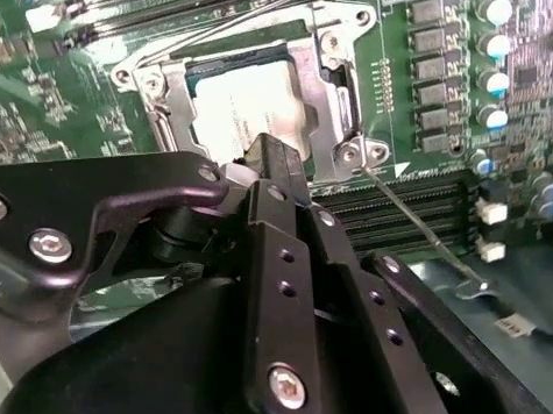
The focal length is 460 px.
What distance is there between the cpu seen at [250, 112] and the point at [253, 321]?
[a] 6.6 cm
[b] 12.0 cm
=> [b]
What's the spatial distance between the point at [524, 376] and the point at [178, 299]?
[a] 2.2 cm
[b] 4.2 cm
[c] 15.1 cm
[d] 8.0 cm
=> [c]
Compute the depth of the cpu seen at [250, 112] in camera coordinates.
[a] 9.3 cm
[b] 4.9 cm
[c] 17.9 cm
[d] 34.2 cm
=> [c]
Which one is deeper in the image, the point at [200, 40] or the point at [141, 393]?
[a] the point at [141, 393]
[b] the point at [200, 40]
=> [b]
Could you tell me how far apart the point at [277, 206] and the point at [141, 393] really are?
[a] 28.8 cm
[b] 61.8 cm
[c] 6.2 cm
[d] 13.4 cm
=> [c]
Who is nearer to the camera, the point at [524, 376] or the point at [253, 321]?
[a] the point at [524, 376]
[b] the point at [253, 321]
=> [b]
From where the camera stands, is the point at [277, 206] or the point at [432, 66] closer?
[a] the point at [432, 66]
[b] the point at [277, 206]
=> [b]
